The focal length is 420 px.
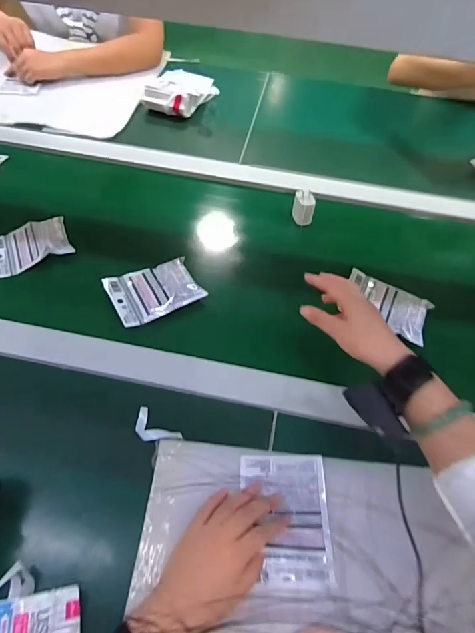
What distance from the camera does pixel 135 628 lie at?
36.3 cm

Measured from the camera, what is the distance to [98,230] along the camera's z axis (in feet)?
4.15

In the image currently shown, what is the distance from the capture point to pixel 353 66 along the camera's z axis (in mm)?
912

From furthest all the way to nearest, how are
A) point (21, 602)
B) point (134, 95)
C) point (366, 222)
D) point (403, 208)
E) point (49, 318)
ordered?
point (366, 222) > point (134, 95) > point (403, 208) > point (49, 318) > point (21, 602)

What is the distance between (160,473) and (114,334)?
20.8cm

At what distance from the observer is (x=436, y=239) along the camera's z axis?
1.07 m

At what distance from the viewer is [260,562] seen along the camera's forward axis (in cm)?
42.7

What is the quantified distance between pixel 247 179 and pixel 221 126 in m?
0.20

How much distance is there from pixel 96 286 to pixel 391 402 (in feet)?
1.49

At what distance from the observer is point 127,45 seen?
982 mm

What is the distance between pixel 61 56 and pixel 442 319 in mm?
1120

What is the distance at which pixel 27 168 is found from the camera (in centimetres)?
102.8

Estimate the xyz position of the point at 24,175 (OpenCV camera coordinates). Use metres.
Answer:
(-0.521, -0.345, 1.018)

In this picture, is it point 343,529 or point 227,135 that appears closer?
point 343,529

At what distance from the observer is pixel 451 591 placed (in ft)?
1.22

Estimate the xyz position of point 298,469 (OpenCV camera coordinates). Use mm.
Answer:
(72, 181, 492)

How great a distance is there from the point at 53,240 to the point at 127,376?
0.27 meters

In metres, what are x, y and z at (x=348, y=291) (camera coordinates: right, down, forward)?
(0.135, -0.030, 0.508)

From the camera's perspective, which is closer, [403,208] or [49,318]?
[49,318]

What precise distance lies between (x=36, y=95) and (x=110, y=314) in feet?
2.13

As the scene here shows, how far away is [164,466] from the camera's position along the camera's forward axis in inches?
19.22

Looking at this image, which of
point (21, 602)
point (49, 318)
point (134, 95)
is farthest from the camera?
point (134, 95)

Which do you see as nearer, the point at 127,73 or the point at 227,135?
the point at 227,135
